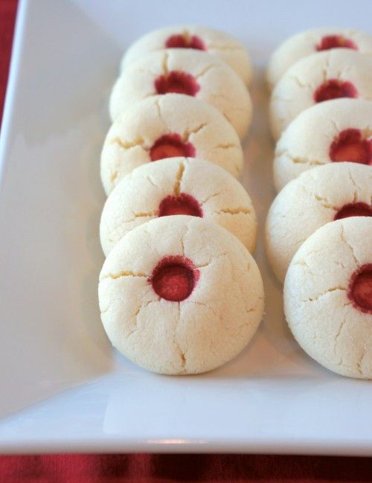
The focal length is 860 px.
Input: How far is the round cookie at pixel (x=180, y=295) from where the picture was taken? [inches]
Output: 10.7 in
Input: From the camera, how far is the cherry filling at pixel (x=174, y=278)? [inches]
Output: 10.8 in
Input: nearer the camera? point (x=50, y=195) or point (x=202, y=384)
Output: point (x=202, y=384)
